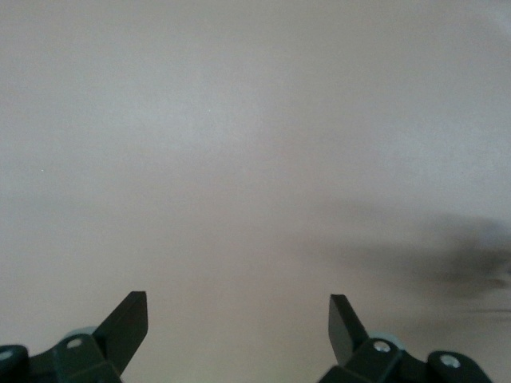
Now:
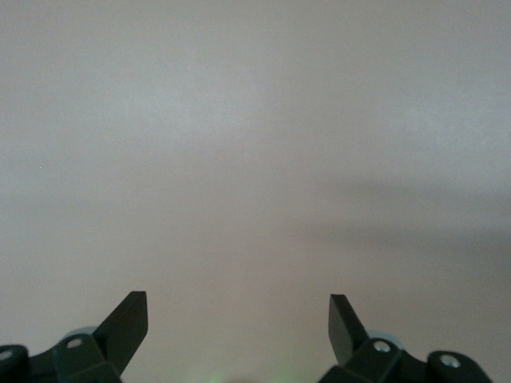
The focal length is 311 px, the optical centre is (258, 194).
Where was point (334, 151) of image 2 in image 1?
[329, 171]
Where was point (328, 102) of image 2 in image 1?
[326, 125]
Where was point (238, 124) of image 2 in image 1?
[238, 140]
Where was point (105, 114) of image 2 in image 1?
[110, 123]
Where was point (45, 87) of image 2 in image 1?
[54, 93]
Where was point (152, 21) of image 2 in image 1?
[162, 38]
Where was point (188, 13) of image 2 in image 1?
[197, 33]
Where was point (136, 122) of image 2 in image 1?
[140, 132]
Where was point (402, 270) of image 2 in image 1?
[390, 290]
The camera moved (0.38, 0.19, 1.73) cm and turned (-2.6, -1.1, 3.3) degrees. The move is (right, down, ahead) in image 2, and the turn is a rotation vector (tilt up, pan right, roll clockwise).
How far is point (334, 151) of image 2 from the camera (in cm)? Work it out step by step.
In image 1: (329, 171)
Lens distortion: small
Corrected for the turn = (329, 171) rotated by (2.6, 1.1, -3.3) degrees = (334, 152)
Shift in y = 152 - 151 = 1 px, too small to triangulate
Depth by eye: about 59.1 cm
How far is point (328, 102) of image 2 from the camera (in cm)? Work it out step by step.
In image 1: (326, 125)
Lens distortion: small
Corrected for the turn = (326, 125) rotated by (2.6, 1.1, -3.3) degrees = (329, 106)
Shift in y = 106 - 102 = 4 px, too small to triangulate
Depth by eye: about 57.9 cm
